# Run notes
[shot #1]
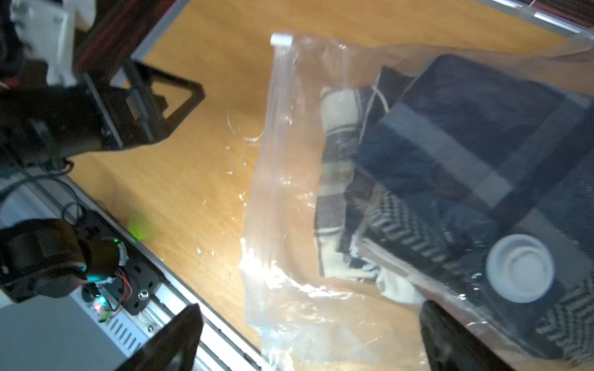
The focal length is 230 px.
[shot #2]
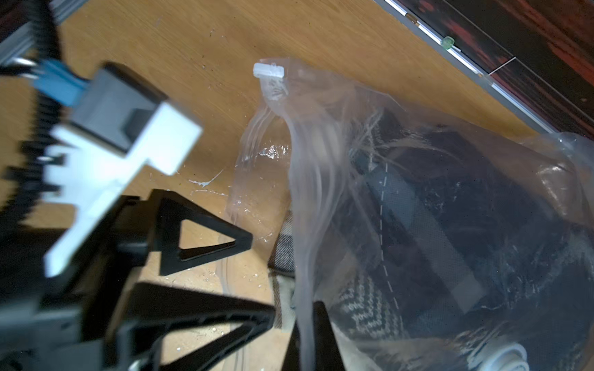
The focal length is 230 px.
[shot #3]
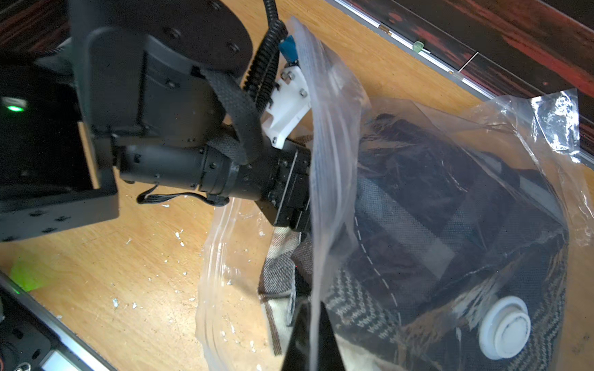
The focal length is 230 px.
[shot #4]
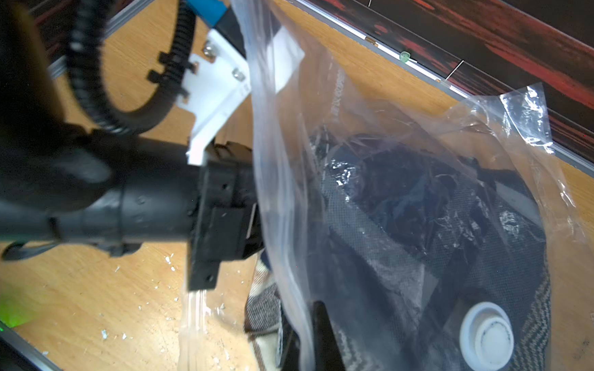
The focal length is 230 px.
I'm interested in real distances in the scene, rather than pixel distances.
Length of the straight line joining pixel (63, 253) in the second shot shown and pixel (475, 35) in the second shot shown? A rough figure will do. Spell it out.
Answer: six hundred four millimetres
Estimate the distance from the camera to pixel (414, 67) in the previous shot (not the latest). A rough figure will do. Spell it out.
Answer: four hundred seventy-eight millimetres
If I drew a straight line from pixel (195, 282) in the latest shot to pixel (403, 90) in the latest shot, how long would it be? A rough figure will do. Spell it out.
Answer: five hundred two millimetres
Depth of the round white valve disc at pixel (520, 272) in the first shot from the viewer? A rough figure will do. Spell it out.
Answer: one hundred ninety-five millimetres
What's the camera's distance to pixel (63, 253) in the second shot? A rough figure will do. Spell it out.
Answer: one hundred two millimetres
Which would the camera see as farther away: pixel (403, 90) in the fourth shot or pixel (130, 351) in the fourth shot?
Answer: pixel (403, 90) in the fourth shot
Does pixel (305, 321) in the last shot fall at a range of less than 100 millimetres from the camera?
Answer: yep
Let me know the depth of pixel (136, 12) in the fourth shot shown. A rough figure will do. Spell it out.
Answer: four hundred eighty-three millimetres
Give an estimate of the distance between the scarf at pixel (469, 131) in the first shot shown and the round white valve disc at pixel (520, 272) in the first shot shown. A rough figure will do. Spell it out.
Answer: one hundred thirty-two millimetres
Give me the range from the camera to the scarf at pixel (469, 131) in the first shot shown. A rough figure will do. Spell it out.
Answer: two hundred thirty-seven millimetres
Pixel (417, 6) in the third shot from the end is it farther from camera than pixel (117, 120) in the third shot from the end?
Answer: yep
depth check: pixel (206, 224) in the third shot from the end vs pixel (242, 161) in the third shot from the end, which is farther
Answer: pixel (242, 161) in the third shot from the end
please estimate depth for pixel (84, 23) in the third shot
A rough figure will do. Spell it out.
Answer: ninety-two millimetres
